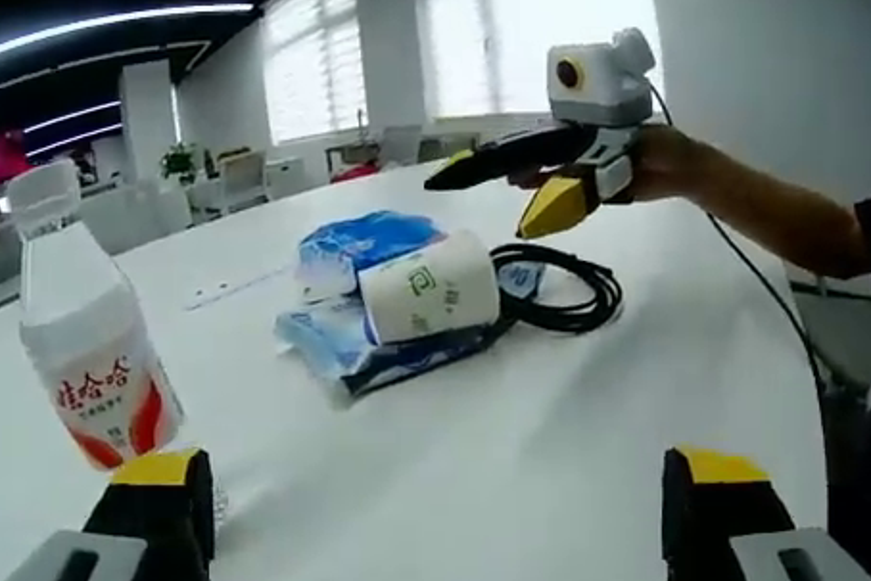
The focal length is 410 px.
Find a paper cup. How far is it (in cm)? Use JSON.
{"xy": [440, 288], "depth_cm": 26.1}
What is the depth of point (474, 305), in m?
0.268
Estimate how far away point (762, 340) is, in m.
0.242
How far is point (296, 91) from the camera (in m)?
3.792
